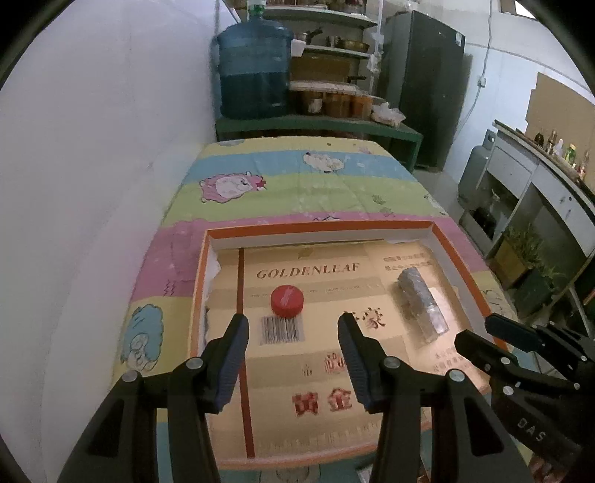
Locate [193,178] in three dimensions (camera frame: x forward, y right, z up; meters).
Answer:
(0.397, -0.198, 0.158)

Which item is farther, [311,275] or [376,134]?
[376,134]

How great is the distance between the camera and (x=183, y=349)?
7.10 inches

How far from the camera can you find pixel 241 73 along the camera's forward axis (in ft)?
1.876

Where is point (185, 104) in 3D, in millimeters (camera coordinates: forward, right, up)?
(369, -239, 337)

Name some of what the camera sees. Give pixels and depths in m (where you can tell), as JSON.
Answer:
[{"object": "striped cartoon sheet", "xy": [298, 186], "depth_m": 0.373}, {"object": "shallow orange-rimmed tray", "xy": [319, 227], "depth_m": 0.262}, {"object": "blue water jug", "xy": [254, 71]}, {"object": "long patterned box", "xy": [421, 304], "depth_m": 0.199}, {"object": "red bottle cap", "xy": [286, 300], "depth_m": 0.201}]

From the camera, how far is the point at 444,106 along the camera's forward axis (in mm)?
1334

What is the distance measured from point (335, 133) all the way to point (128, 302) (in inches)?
33.57

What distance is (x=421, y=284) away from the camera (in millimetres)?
212

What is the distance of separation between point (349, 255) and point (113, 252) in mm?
273

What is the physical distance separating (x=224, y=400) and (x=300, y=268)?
0.611 feet

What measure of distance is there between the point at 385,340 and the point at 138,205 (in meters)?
0.332

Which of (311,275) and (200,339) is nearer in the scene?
(200,339)

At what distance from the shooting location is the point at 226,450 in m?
0.124

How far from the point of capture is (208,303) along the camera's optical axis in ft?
0.680

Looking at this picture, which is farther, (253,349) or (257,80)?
(257,80)

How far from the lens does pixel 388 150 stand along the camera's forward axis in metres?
1.704

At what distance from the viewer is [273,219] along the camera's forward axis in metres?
0.311
